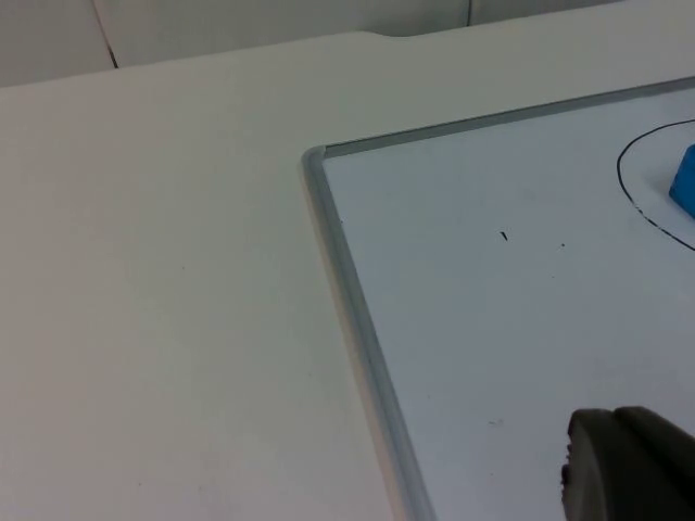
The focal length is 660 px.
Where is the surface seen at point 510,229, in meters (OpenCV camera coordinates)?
(0.126, -0.034, 0.528)

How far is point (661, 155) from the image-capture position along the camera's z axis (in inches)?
22.64

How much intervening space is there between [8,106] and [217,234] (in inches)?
11.90

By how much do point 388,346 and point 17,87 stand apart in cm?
50.4

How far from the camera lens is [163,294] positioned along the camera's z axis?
0.503 metres

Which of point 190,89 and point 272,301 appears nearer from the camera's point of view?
point 272,301

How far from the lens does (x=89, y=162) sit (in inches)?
24.00

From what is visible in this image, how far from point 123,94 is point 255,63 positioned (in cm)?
13.9

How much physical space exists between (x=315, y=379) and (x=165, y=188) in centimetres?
24.1

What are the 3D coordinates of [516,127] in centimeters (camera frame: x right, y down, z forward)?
(15.0, -13.2, 61.1)

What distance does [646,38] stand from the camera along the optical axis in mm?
698

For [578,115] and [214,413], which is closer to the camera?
[214,413]

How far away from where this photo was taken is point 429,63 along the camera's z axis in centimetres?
68.9

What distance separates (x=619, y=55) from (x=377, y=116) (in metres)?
0.259

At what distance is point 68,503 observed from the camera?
0.400 metres

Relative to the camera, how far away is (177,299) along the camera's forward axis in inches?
19.68

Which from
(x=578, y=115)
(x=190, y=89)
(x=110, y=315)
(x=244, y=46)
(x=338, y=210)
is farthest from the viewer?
(x=244, y=46)

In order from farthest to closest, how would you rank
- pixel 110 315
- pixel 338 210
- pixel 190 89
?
1. pixel 190 89
2. pixel 338 210
3. pixel 110 315

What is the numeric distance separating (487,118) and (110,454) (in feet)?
1.398

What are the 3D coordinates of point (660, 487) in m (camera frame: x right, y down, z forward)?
(0.041, 0.029, 0.089)

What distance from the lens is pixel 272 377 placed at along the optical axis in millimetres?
451

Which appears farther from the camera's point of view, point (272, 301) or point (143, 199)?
point (143, 199)

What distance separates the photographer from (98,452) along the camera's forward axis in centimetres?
42.1
